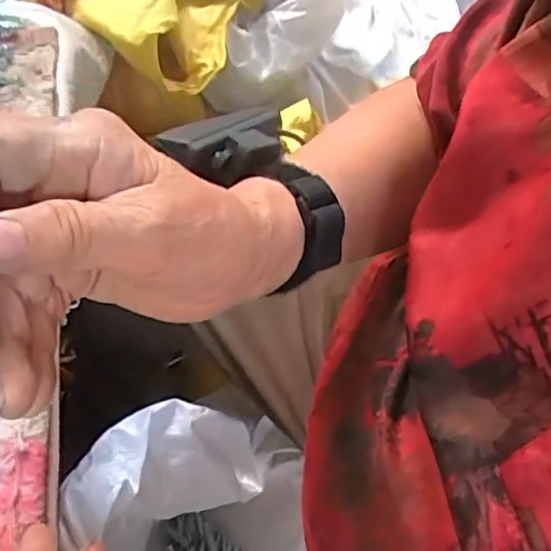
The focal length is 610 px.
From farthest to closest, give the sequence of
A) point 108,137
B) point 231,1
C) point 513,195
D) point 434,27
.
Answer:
point 434,27, point 231,1, point 513,195, point 108,137

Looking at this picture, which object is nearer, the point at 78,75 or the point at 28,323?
the point at 28,323

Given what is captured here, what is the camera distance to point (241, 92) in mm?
775

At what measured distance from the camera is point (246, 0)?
29.22 inches

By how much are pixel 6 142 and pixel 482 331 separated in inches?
6.99

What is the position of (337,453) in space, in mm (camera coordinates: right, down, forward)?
(34, 98, 335)

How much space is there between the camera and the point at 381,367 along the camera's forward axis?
1.051ft

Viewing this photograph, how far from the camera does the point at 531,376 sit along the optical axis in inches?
8.65

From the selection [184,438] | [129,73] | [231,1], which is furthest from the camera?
[231,1]

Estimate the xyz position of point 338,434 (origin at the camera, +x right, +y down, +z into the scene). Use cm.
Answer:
(3.5, 8.9, 34.0)

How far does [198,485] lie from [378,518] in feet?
0.906

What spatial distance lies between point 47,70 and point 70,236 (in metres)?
0.398

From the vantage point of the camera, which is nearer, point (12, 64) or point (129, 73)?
point (12, 64)

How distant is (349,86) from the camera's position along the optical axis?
0.805 meters

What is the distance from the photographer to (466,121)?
245mm

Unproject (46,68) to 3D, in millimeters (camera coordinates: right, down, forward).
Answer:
(-200, -181, 538)

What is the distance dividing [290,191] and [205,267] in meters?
0.075

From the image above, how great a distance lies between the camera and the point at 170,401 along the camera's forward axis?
50.7 centimetres

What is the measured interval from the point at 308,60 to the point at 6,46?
37.7 cm

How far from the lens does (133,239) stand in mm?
207

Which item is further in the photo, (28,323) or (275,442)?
(275,442)

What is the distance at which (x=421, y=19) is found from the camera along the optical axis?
0.882 meters

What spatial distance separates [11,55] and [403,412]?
46.9 centimetres
